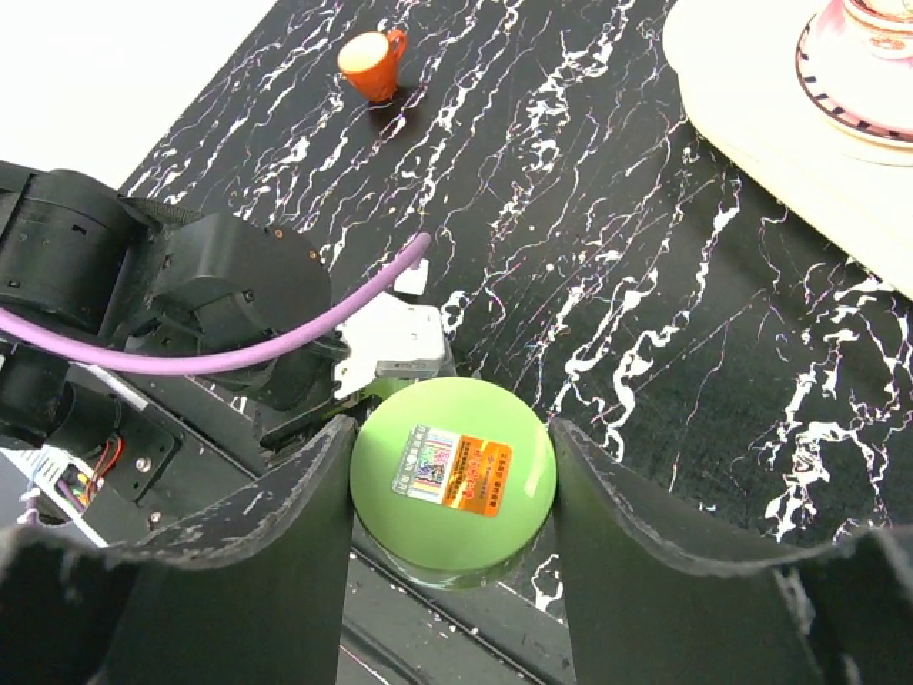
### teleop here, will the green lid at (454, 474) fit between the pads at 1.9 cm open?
no

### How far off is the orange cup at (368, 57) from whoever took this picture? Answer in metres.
Around 0.620 m.

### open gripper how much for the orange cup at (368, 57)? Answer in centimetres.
About 6.7 cm across.

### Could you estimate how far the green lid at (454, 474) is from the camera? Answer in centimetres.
12.8 cm, roughly.

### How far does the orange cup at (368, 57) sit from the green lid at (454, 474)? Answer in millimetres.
Somewhere around 615 mm.

